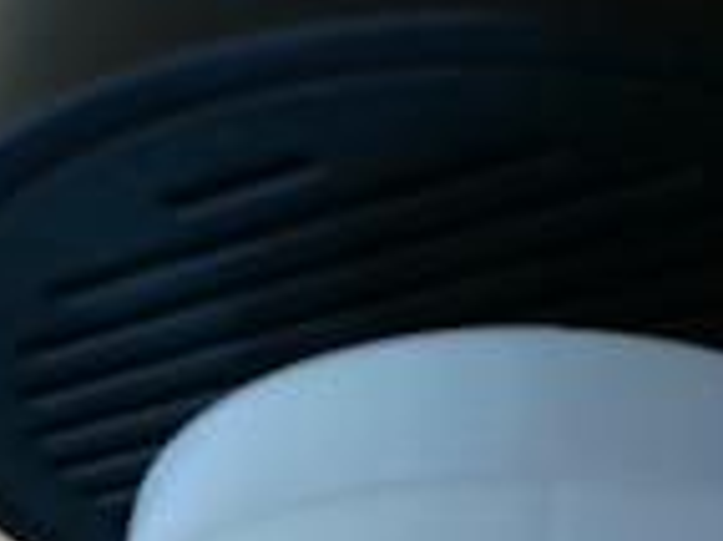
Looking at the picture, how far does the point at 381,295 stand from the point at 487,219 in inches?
0.57

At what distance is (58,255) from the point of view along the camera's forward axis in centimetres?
12.9

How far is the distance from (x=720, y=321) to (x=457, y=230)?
25 mm

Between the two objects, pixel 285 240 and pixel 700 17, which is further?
pixel 285 240

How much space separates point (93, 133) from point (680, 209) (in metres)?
0.045

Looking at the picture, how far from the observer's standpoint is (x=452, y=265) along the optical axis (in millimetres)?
127

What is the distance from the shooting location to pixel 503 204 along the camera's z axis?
0.119m

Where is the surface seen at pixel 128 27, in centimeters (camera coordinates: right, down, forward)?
(-1.7, -1.8, 11.3)

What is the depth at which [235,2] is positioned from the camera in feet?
0.358

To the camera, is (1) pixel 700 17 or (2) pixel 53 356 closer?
(1) pixel 700 17

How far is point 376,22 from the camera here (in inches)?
4.09

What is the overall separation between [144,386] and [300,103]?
0.149 ft

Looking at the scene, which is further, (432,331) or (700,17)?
(432,331)

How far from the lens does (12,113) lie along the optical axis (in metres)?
0.116

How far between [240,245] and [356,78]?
0.024 m

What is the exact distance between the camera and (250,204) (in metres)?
0.122

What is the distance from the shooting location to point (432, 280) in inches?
5.08

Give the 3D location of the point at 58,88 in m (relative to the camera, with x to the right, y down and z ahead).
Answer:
(-0.022, -0.013, 0.114)

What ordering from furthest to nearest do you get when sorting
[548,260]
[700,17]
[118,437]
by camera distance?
1. [118,437]
2. [548,260]
3. [700,17]

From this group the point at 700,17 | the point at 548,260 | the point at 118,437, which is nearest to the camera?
the point at 700,17

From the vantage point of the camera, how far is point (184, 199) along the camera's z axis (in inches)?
4.78

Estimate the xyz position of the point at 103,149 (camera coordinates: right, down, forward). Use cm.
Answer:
(-1.9, -0.9, 11.7)
